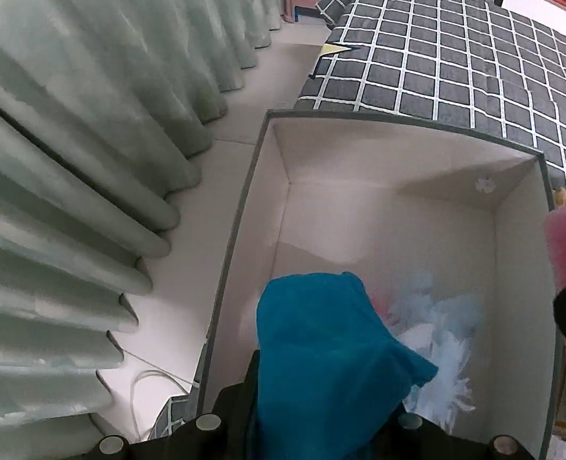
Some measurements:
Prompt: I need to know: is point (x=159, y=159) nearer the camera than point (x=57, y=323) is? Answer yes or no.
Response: No.

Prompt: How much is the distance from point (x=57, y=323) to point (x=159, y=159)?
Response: About 0.499 metres.

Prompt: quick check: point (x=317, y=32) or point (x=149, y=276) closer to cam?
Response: Pretty sure it's point (x=149, y=276).

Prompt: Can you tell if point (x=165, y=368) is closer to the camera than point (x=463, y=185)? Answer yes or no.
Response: No.

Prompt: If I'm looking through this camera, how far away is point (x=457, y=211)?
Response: The camera is 0.261 metres from point (x=457, y=211).

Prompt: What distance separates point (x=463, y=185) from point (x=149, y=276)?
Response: They're about 0.895 metres apart.

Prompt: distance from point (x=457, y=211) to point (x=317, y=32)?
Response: It's about 1.294 metres.

